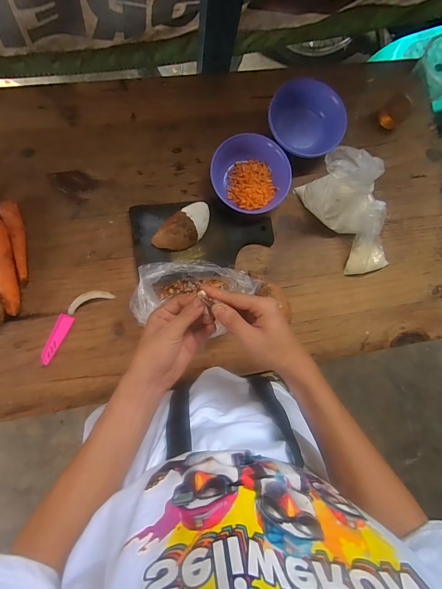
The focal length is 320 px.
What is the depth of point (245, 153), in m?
0.57
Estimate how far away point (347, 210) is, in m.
0.52
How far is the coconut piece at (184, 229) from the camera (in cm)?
57.6
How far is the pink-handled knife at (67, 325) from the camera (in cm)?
55.6
